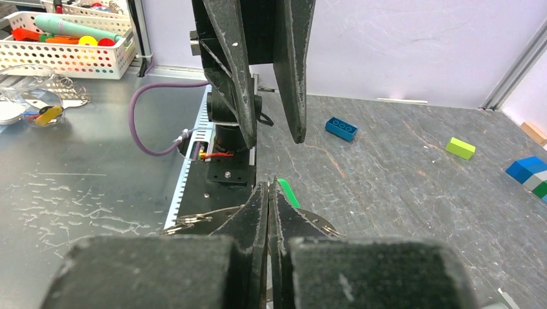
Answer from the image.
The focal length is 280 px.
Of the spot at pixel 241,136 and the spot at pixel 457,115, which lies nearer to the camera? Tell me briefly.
The spot at pixel 241,136, I think.

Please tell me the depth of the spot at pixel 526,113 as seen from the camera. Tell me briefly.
It's about 75.7 centimeters away.

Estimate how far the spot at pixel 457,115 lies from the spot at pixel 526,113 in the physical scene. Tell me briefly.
~20.2 centimeters

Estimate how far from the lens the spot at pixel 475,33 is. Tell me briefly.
Roughly 71.5 centimeters.

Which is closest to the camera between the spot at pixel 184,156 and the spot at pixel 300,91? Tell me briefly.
The spot at pixel 300,91 is the nearer one.

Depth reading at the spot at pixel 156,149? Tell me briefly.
Approximately 51.8 centimeters.

